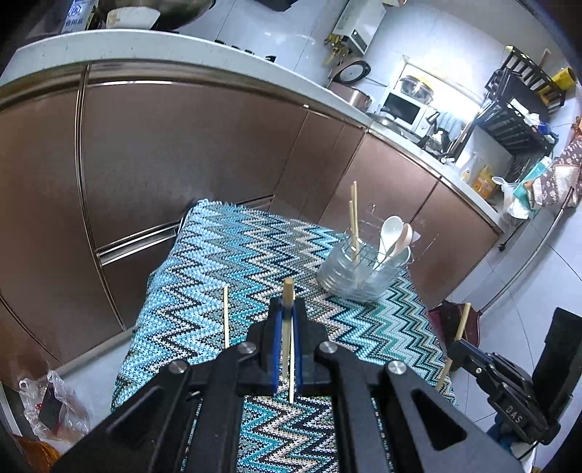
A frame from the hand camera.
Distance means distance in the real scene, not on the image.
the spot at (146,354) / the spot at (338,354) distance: 255 mm.
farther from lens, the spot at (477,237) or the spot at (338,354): The spot at (477,237).
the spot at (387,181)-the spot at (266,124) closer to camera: The spot at (266,124).
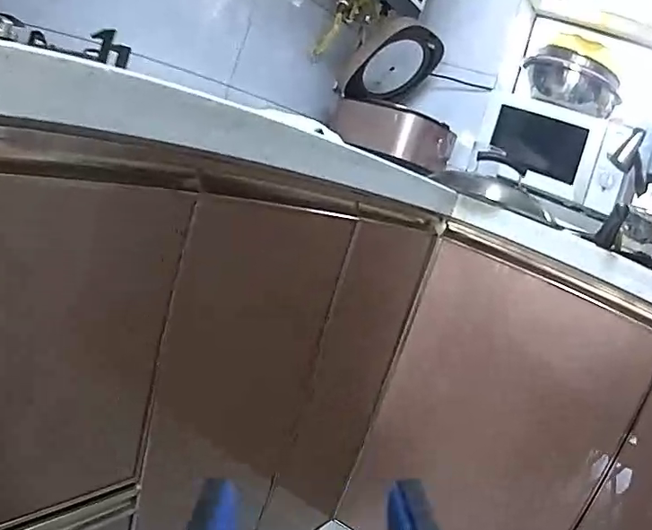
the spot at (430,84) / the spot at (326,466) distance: 1125 mm.
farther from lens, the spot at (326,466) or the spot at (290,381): The spot at (326,466).
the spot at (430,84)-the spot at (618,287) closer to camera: The spot at (618,287).
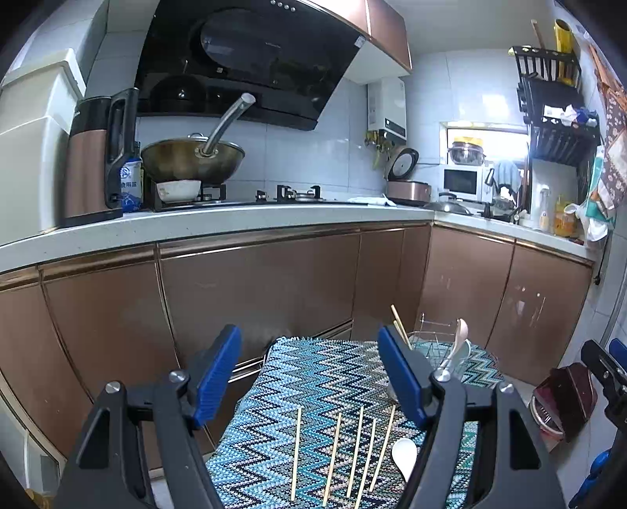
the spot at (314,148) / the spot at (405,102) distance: 927 mm.
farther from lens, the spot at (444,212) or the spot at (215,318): The spot at (444,212).
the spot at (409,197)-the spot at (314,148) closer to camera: The spot at (314,148).
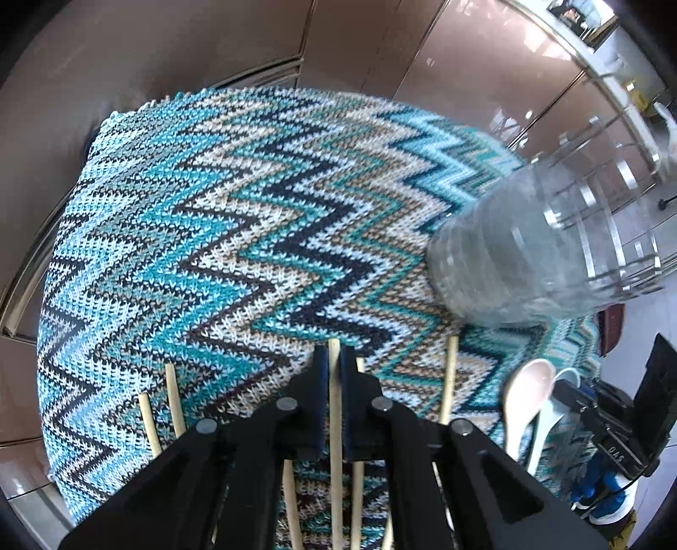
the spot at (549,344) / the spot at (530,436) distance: 86 mm.
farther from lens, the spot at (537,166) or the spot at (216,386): The spot at (216,386).
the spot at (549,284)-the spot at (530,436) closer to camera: The spot at (549,284).
